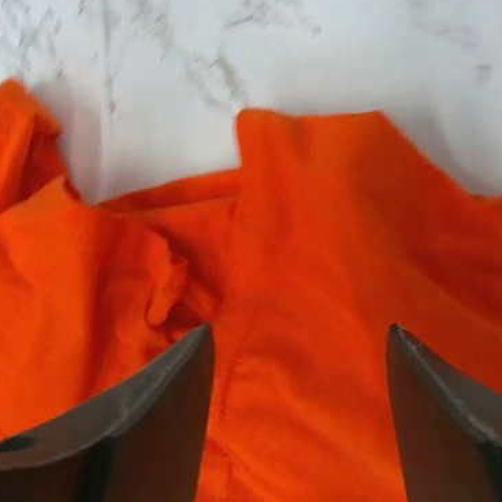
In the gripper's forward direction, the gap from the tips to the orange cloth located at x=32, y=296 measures 7.6 cm.
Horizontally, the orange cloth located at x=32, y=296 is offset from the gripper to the left.
